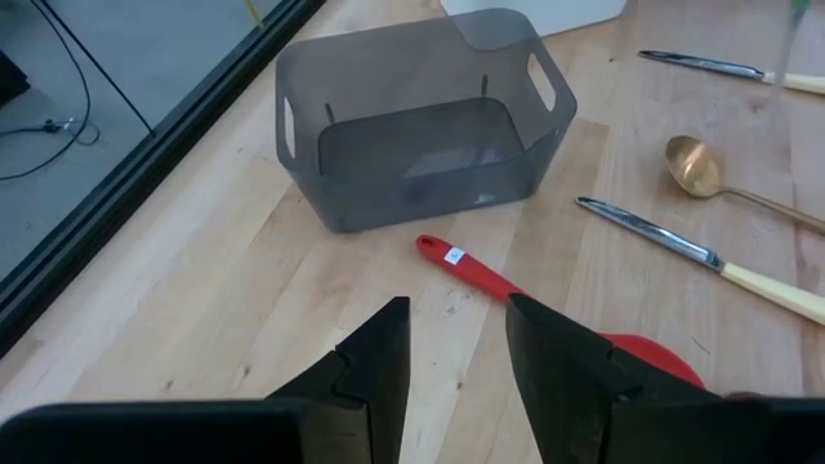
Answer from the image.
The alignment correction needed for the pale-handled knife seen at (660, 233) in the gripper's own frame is 7 inches right and 2 inches down.
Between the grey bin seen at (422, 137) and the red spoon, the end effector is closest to the red spoon.
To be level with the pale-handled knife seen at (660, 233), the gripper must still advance 7 inches.
